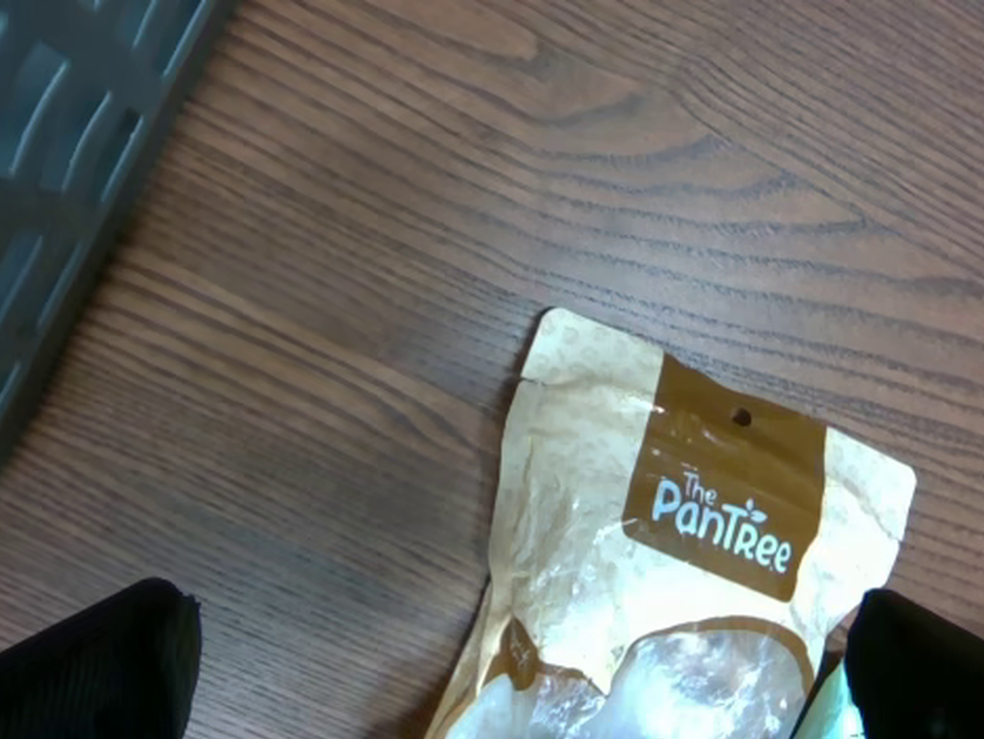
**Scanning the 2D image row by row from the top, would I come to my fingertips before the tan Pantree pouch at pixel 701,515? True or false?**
false

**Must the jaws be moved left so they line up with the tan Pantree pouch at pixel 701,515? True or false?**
false

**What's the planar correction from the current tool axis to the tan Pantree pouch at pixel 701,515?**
right 60 mm and down 60 mm

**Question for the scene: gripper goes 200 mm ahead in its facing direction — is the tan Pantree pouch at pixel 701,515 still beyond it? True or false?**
false

